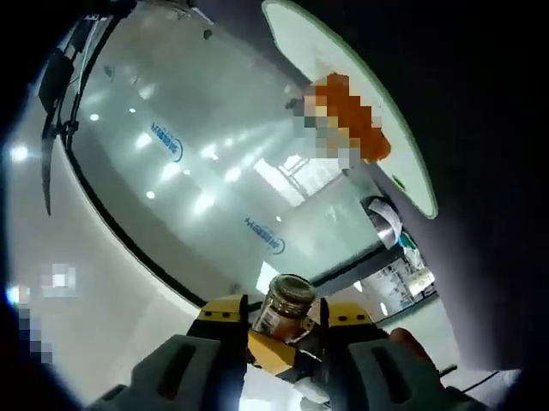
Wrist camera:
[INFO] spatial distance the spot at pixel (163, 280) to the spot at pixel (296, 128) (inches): 53.7
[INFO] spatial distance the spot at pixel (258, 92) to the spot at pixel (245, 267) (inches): 33.7
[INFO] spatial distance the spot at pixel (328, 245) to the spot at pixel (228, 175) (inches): 21.6
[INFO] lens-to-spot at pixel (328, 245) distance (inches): 32.6
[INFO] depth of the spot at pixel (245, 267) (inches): 37.8
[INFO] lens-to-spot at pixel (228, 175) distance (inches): 27.7
